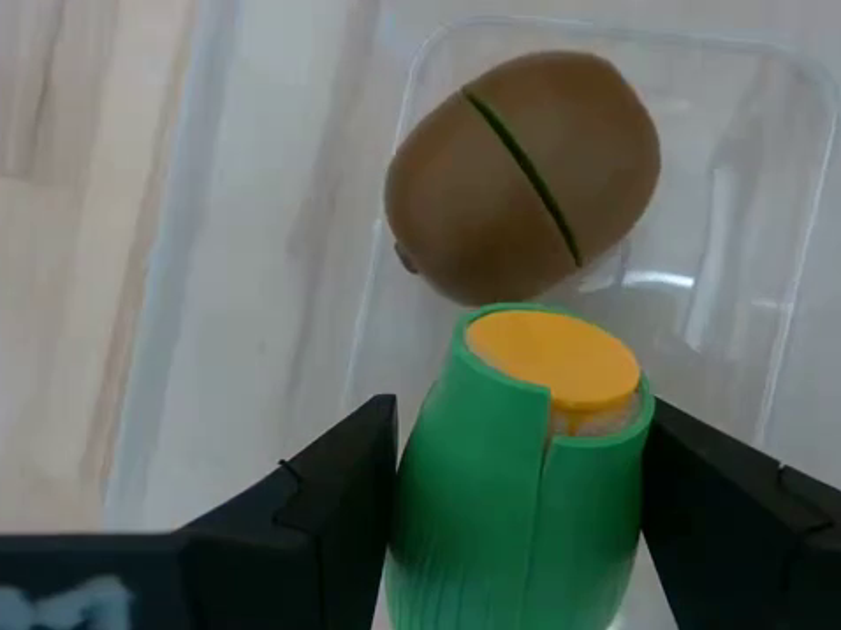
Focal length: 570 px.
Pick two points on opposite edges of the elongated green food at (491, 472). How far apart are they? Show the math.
Physical size ≈ 3.6 cm
Opposite edges: (402, 460), (641, 492)
Size in pixels = sqrt((641 - 402)^2 + (492 - 460)^2) = 241 px
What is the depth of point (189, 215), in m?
0.192
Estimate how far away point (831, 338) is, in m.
0.151
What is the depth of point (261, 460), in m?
0.185
